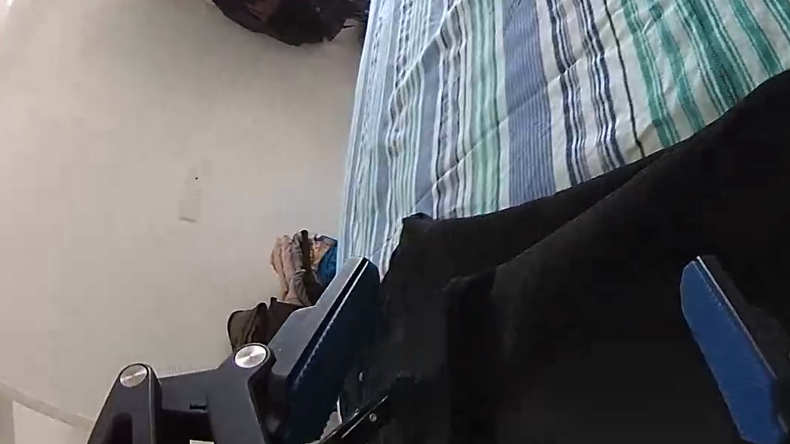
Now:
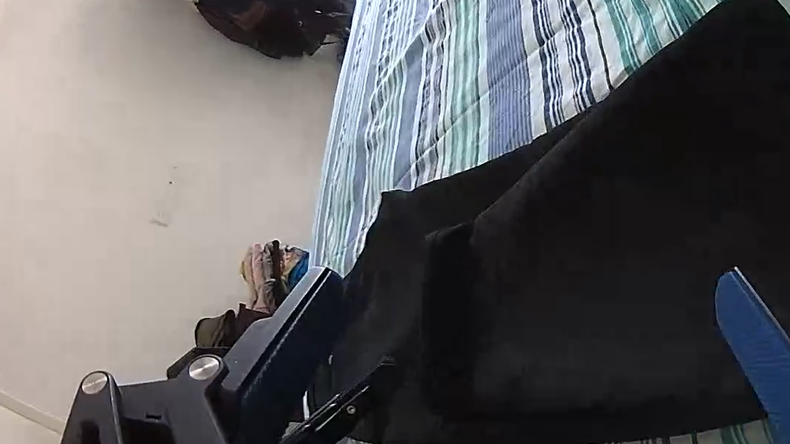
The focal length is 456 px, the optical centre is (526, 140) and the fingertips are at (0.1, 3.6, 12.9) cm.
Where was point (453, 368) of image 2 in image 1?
[476, 418]
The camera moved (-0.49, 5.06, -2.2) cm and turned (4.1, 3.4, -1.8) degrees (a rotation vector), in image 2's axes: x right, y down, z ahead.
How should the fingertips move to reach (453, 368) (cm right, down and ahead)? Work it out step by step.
Match in image 1: (476, 418)
Lens distortion: too large to triangulate
Depth ≈ 24.3 cm
Right of the camera ≈ -4.3 cm
Down from the camera ≈ 13.5 cm
From the fingertips = (right, down, depth) - fingertips = (-4.3, 13.5, 24.3) - (0.1, 3.6, 12.9) = (-4.4, 9.9, 11.4) cm
Would the fingertips close on that exact spot? no
